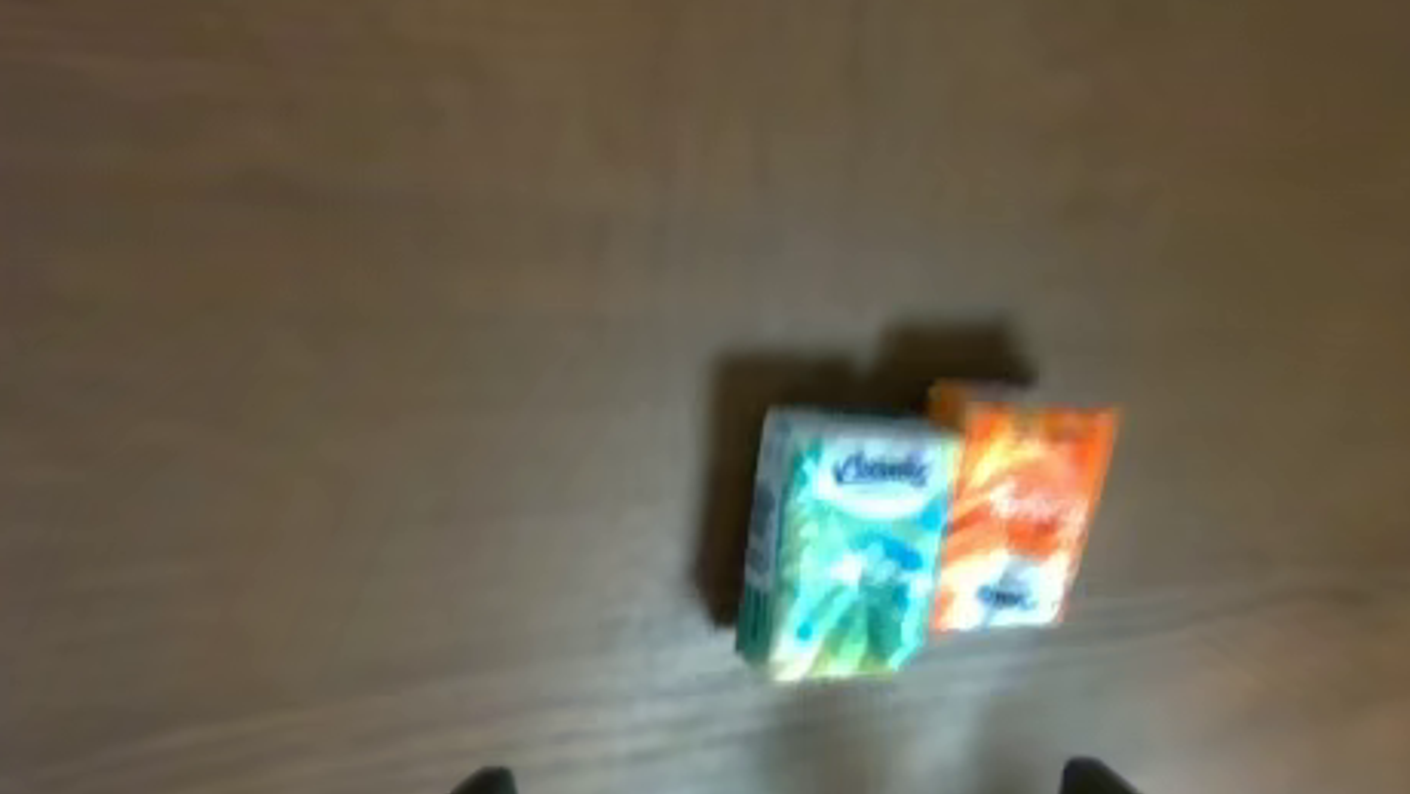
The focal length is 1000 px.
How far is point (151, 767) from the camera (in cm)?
23.2
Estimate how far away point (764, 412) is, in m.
0.278
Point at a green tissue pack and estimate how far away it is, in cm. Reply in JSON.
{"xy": [850, 482], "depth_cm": 26.2}
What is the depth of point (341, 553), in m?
0.236
